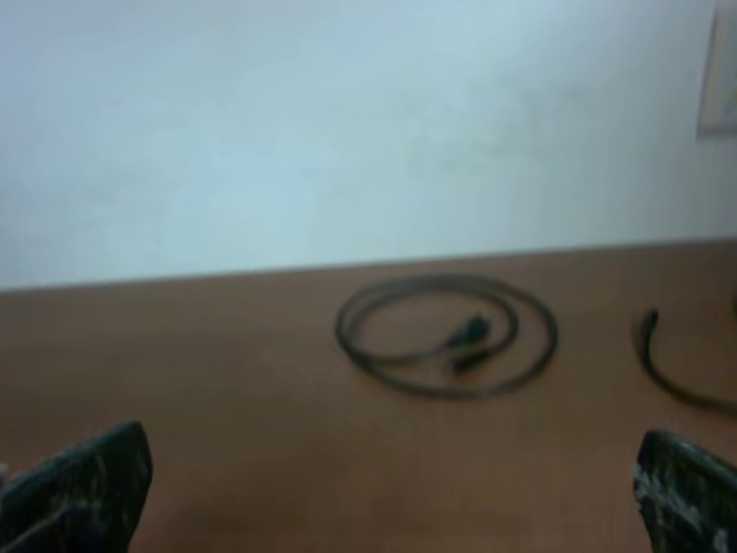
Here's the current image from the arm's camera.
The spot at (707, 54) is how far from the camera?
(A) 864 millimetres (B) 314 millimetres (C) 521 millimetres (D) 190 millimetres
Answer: C
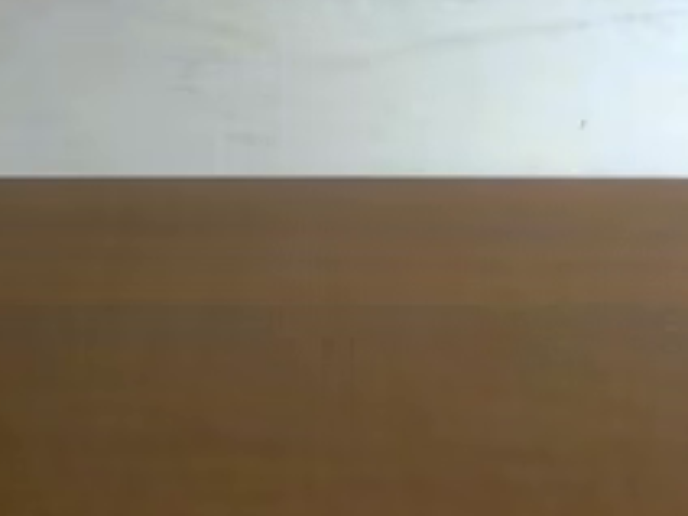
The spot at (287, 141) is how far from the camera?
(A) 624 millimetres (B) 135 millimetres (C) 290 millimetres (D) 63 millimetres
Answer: A
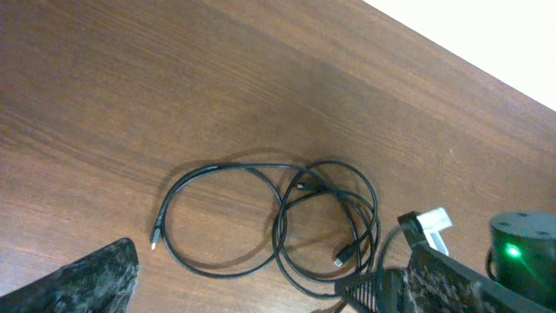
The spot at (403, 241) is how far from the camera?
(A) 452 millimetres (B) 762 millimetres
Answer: A
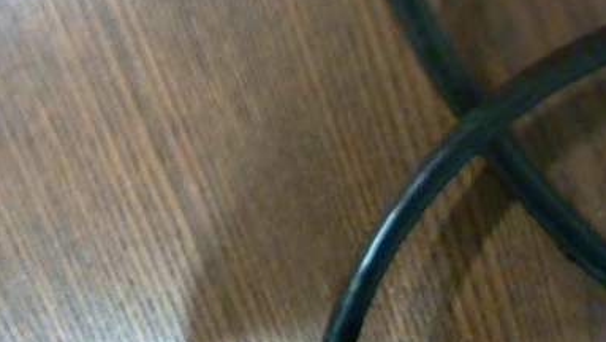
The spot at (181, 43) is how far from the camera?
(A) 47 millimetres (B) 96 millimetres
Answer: B
